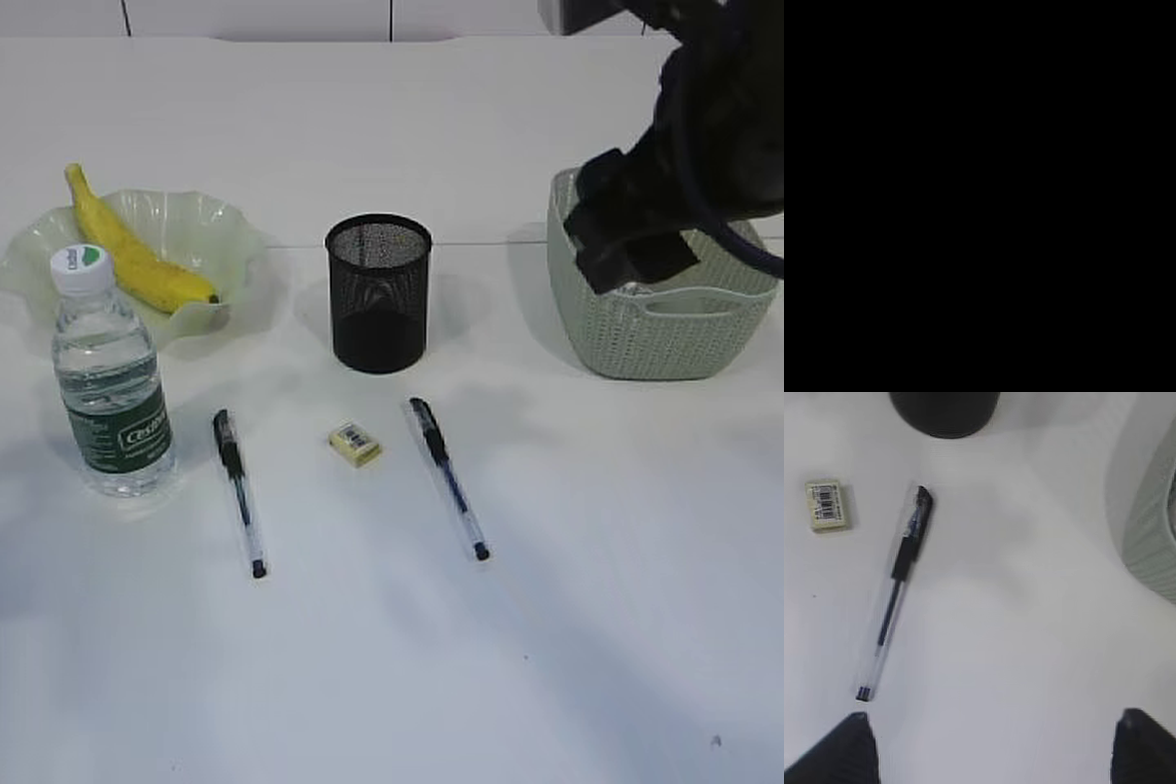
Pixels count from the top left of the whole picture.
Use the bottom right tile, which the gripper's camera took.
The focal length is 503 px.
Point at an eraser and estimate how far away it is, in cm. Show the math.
Pixel: (826, 504)
Opposite edges: (825, 480), (830, 532)
Apparent span = √((830 − 825)² + (532 − 480)²) = 52 px
Physical span ≈ 3.4 cm
Distance = focal length × physical span / apparent span = 503 × 3.4 / 52 = 32.9 cm
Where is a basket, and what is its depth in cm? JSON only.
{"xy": [1150, 527], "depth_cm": 30.1}
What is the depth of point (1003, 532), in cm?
36.2
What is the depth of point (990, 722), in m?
0.342
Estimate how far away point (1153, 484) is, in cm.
32.2
